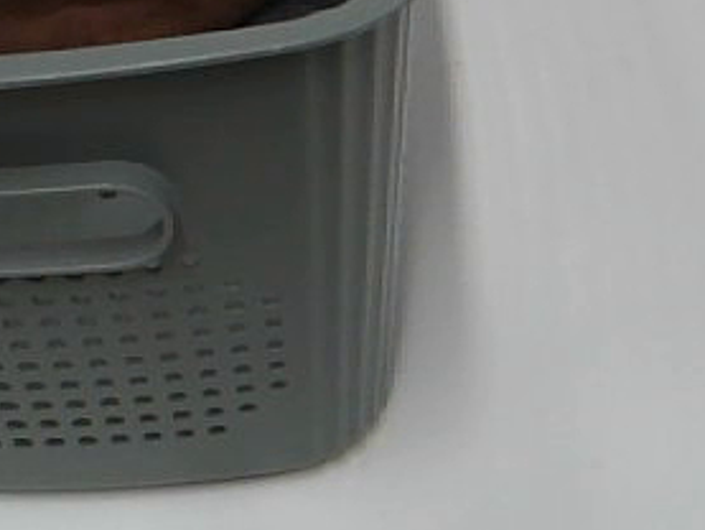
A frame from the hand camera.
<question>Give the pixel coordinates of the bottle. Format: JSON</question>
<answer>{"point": null}</answer>
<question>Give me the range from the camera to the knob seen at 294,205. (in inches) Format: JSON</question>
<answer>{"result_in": null}</answer>
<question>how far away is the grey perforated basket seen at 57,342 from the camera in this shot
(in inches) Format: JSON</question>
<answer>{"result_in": 12.7}</answer>
